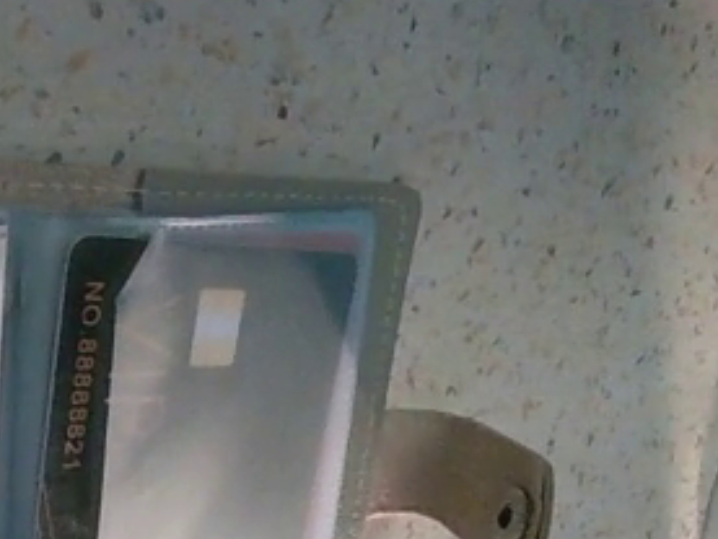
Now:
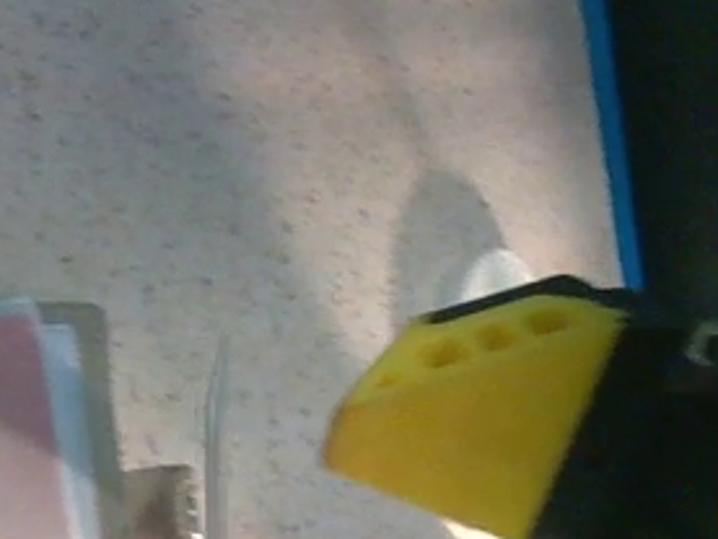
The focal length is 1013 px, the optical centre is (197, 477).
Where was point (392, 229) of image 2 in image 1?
out of view
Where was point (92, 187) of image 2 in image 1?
[466, 87]
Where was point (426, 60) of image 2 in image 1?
out of view
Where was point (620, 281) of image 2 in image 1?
out of view
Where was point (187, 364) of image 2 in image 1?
[487, 352]
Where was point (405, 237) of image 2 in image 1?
out of view
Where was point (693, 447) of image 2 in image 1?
out of view
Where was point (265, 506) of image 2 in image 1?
out of view
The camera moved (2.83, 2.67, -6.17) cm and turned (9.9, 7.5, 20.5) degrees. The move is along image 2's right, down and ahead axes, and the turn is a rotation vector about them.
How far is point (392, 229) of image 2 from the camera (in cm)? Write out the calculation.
In image 1: out of view, so can't triangulate
Depth by eye ≈ 36.9 cm
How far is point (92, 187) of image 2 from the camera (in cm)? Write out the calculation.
In image 1: (466, 87)
Lens distortion: small
With the camera's turn undone = (466, 87) rotated by (-9.9, -7.5, -20.5) degrees = (208, 238)
Shift in x = 208 − 92 = 116 px
Pixels from centre = 208 − 197 = 11 px
Depth = (focal length × move right − pixels from centre × move ahead) ÷ shift = (1013 × 2.83 − 11 × (-6.17)) ÷ 116 = (2866.79 − (-67.87)) ÷ 116 = 2934.66 ÷ 116 = 25.3 cm
